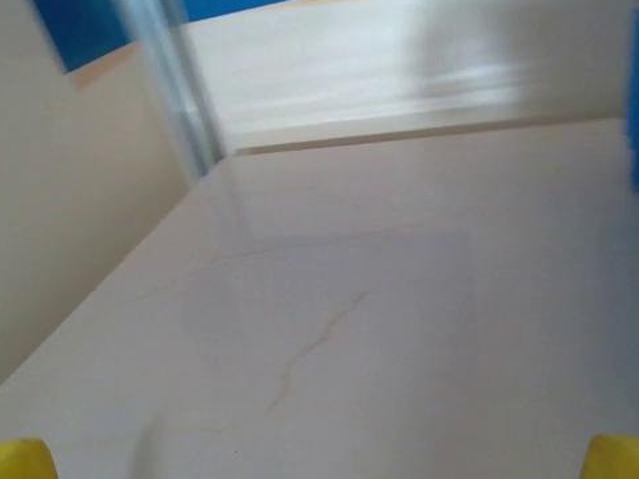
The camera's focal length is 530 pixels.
Estimate the true distance between point <108, 314> and point <570, 386>.
Options: 279 mm | 112 mm | 71 mm | 177 mm
279 mm
Give me the direct distance from point <427, 326> to point <571, 415>.
Options: 638 mm | 161 mm | 81 mm | 320 mm
81 mm
What distance is point <611, 406> from the camera at?
Options: 205 mm | 103 mm | 73 mm | 145 mm
205 mm
Depth reading at point <187, 87>?
Options: 540 mm | 1179 mm
540 mm
